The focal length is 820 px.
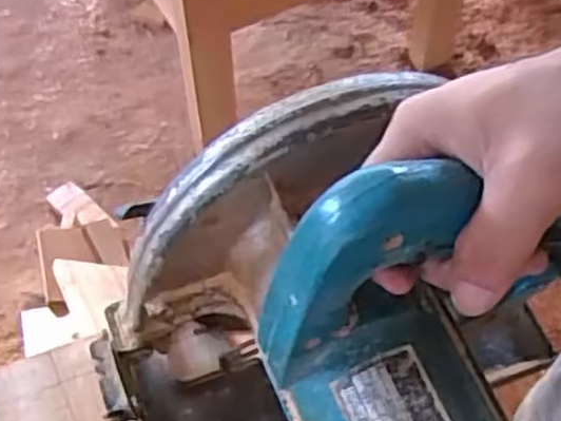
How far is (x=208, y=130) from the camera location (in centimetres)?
157.6

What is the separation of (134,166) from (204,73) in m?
0.251

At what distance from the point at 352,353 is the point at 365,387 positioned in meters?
0.017

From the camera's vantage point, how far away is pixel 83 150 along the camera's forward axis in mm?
1638

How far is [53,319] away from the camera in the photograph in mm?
1366

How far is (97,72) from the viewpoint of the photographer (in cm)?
177.9

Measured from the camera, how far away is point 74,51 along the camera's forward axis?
1.799 metres

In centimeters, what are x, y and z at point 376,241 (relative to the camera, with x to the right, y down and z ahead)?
(3.7, 1.2, 31.6)

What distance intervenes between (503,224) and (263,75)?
151.0 cm

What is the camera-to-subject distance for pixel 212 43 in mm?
1470

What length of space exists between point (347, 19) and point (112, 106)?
566 mm

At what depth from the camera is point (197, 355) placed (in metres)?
0.486

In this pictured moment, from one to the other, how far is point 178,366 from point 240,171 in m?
0.157

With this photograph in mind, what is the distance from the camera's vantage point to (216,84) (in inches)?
60.91

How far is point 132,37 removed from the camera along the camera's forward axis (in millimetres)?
1829

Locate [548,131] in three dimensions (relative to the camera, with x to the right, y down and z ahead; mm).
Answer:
(101, -29, 314)

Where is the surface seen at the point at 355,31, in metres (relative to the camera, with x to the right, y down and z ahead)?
(0.163, -0.381, 1.826)

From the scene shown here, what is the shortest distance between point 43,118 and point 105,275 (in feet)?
1.559
